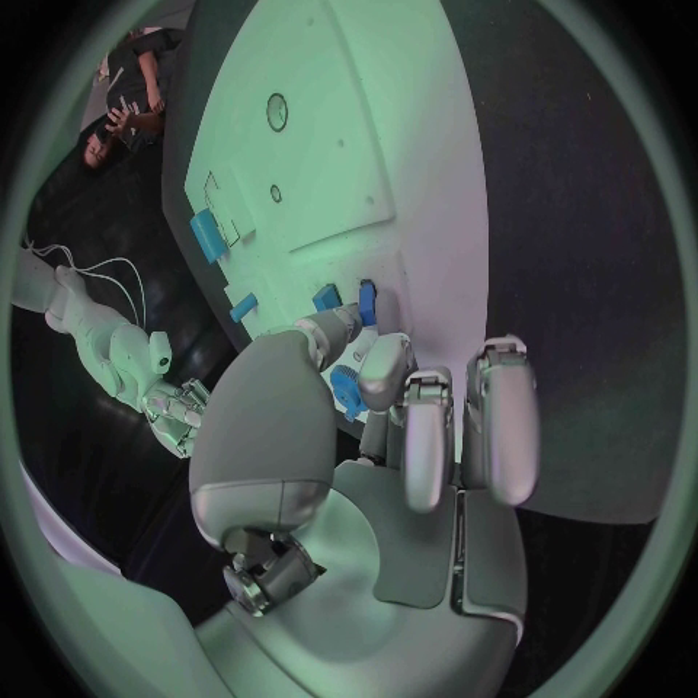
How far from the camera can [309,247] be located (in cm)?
15.6

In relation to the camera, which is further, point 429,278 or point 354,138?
point 429,278

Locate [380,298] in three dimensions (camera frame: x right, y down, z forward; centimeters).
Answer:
(1.9, -2.7, 12.9)

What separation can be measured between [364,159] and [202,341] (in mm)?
978

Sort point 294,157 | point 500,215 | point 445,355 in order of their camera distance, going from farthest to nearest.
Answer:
point 445,355
point 294,157
point 500,215

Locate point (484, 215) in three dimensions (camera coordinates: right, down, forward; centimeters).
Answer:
(6.6, -5.3, 7.7)

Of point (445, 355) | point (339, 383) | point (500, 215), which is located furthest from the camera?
point (339, 383)

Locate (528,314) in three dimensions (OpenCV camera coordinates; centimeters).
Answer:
(10.3, -1.7, 8.8)

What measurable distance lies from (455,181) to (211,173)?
0.750 feet

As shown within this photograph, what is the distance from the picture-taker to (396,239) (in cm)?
11.2

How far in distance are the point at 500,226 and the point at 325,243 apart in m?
0.119

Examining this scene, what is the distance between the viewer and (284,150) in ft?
0.348

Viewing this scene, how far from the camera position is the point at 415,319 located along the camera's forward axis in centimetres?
13.8

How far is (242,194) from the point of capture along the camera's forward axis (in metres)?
0.156

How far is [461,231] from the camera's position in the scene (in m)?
0.088

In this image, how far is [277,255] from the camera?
18.8cm

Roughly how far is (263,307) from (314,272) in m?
0.131

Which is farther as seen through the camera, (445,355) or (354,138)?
(445,355)

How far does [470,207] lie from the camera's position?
79mm

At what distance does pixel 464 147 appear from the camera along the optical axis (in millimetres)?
64

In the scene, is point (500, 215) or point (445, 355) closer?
point (500, 215)

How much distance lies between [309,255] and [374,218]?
0.075 m

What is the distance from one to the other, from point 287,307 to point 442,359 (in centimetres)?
18.0
